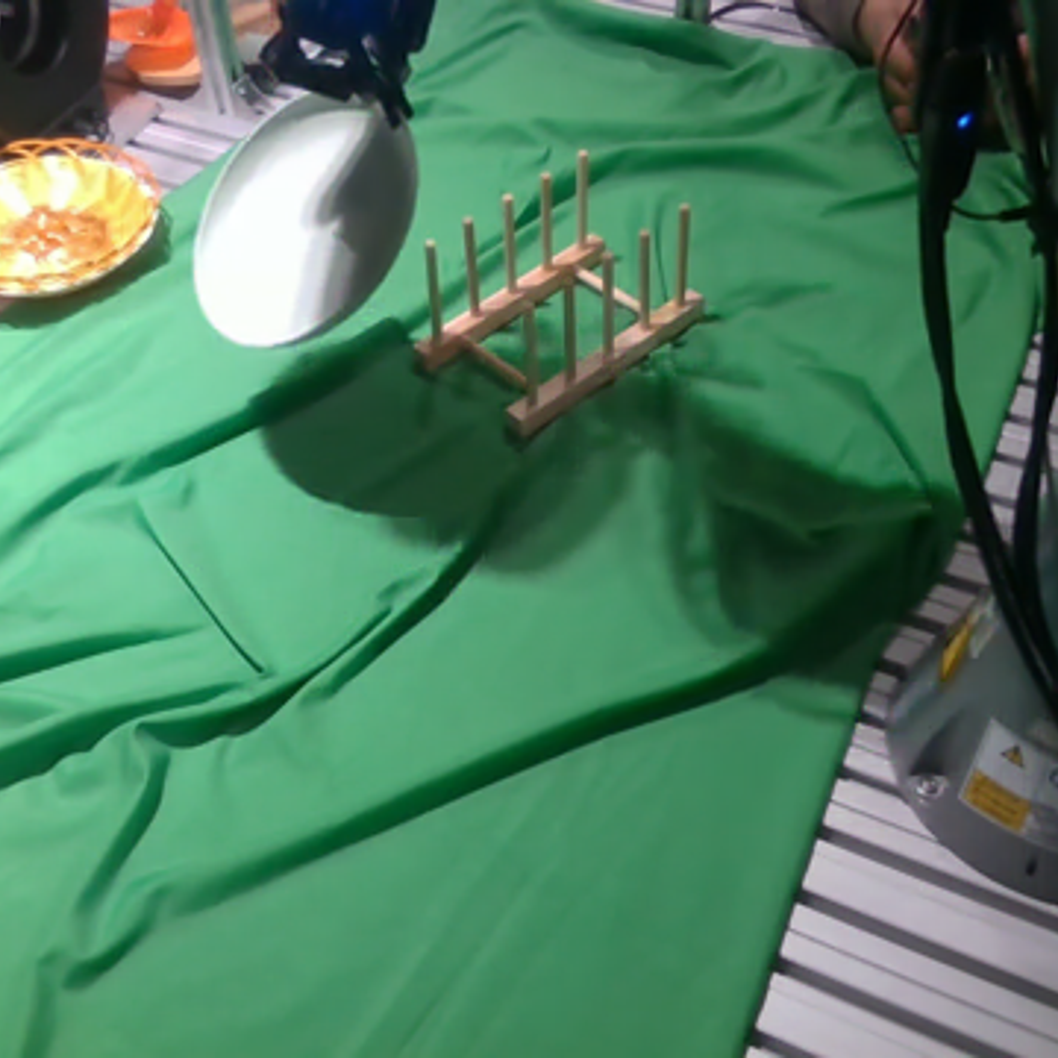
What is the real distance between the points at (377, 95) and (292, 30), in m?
0.08
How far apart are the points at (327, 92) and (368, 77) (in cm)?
3.0
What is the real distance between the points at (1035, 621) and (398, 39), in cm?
51.8
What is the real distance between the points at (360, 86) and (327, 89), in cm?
2.4
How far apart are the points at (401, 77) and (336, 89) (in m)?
0.05
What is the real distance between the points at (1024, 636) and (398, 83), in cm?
51.9
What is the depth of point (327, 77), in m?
0.85
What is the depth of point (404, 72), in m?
0.89
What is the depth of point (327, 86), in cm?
85.6
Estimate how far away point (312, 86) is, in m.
0.85
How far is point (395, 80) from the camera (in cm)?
88.6
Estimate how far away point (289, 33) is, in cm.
82.5
